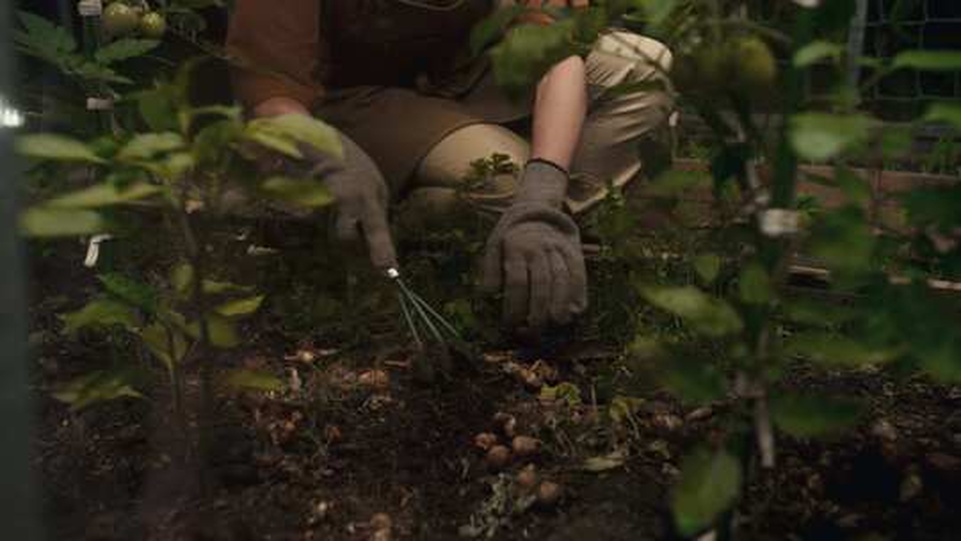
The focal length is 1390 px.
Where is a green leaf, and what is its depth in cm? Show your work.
Position in the image: (105, 196)
Edges: (45, 203), (161, 187)
Apparent span = √((161 − 45)² + (203 − 187)²) = 117 px
Real span ≈ 9.7 cm
Distance = focal length × real span / apparent span = 1390 × 9.7 / 117 = 115.2 cm
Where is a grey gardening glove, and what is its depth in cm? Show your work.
Position in the image: (538, 253)
Edges: (536, 330), (538, 161)
Apparent span = √((538 − 536)² + (330 − 161)²) = 169 px
Real span ≈ 20.3 cm
Distance = focal length × real span / apparent span = 1390 × 20.3 / 169 = 167.0 cm
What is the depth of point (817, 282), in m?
1.870
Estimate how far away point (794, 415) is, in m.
1.137
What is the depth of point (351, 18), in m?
1.819
